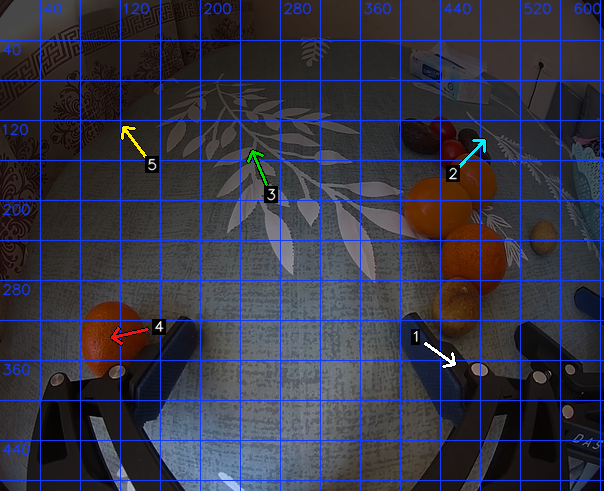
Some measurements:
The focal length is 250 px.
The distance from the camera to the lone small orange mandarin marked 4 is eight centimetres.
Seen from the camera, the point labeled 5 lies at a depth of twenty-three centimetres.
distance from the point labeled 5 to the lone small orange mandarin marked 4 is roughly twenty-eight centimetres
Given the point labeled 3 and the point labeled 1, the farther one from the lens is the point labeled 3.
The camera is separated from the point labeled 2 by twenty-two centimetres.
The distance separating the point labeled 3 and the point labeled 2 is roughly twenty-six centimetres.
